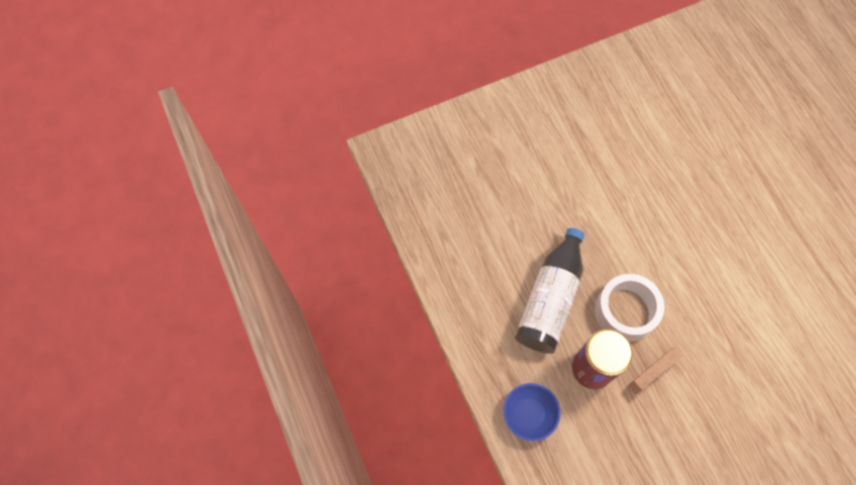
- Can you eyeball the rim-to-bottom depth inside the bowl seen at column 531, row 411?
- 2 centimetres
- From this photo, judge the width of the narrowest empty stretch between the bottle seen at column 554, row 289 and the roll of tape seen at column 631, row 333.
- 4 centimetres
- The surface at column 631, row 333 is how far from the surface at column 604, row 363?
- 11 centimetres
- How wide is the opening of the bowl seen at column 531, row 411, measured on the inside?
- 8 centimetres
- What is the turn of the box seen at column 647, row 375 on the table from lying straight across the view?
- 38 deg
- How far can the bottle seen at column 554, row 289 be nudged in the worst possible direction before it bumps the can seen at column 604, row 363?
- 3 centimetres
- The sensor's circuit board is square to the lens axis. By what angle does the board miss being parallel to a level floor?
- 21 deg
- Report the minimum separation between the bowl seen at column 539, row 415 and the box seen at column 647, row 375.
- 12 centimetres
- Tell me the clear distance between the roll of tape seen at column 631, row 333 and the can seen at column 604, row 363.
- 3 centimetres
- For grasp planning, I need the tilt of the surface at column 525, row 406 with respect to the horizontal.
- 0 deg
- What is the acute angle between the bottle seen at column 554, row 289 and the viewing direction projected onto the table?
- 23 deg
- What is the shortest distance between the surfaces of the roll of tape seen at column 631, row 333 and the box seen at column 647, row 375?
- 4 centimetres
